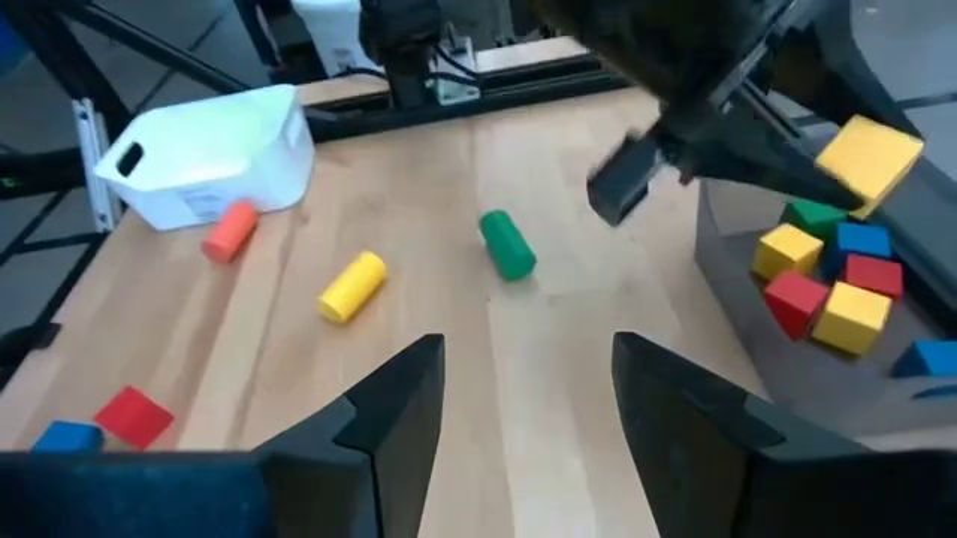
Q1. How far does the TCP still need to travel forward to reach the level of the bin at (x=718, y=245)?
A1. 228 mm

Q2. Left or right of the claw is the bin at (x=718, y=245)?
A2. right

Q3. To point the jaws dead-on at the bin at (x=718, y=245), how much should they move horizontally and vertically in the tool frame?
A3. right 156 mm, down 46 mm

